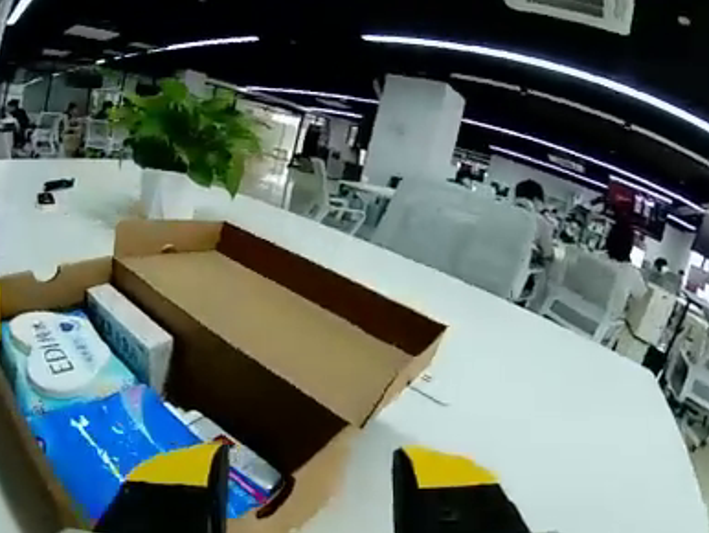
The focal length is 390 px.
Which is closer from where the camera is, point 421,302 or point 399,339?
point 399,339

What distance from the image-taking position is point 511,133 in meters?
5.185

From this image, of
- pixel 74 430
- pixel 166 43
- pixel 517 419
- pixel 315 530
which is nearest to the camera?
pixel 74 430

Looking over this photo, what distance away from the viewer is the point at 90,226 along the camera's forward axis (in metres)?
0.659

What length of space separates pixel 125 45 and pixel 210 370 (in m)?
5.875

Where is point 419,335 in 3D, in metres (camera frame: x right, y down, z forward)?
(0.062, 0.064, 0.358)

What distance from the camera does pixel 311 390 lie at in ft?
0.783

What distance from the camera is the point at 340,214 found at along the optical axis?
3362mm

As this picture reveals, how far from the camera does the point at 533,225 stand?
40.39 inches

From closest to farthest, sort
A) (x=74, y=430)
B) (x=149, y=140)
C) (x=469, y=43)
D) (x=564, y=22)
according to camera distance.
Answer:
(x=74, y=430) → (x=149, y=140) → (x=564, y=22) → (x=469, y=43)

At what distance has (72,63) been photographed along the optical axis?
385.5 centimetres

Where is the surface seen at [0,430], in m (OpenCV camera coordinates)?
(-0.263, 0.127, 0.180)

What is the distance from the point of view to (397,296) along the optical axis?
757 mm

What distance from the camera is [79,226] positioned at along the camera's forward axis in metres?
0.638

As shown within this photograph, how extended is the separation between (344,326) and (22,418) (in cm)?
28.6

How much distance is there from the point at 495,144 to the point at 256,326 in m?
5.821

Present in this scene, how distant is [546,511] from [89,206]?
1055 mm

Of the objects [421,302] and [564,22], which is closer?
[421,302]

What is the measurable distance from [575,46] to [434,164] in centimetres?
309.8

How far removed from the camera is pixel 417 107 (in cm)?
535.0

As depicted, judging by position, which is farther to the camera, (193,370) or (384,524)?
(193,370)

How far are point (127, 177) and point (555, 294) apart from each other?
2.639 m

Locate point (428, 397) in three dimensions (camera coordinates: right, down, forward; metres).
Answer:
(0.091, 0.154, 0.436)
